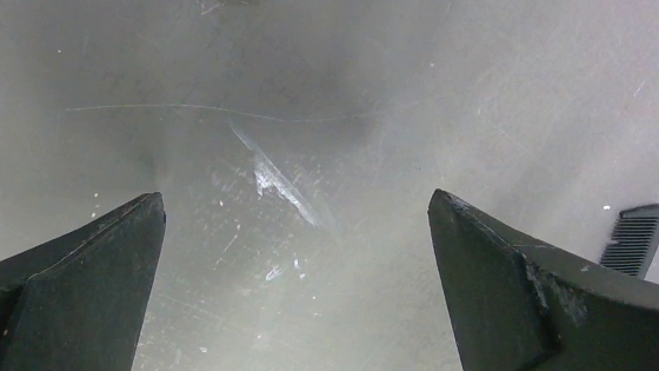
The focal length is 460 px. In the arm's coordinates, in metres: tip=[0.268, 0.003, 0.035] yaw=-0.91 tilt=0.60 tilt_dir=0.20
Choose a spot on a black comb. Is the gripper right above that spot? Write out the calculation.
Black comb: at (630, 251)
Where the gripper would land: (278, 178)
Gap right in the image ≈ 0.190 m
Gap up in the image ≈ -0.067 m
Image right, in the arm's axes = (cos(yaw), sin(yaw)) = (cos(-0.91), sin(-0.91)) = (0.614, -0.790)
Image up, in the arm's axes = (-sin(yaw), cos(yaw)) = (0.790, 0.614)
Move = gap right × image right + gap up × image up = 0.190 × (0.614, -0.790) + (-0.067) × (0.790, 0.614) = (0.064, -0.191) m
Goal = tip + move = (0.268, 0.003) + (0.064, -0.191) = (0.332, -0.188) m
Length of the move = √(0.064² + (-0.191)²) = 0.201 m
Lined up (within 0.02 m)? 0.201 ≥ 0.02, so no
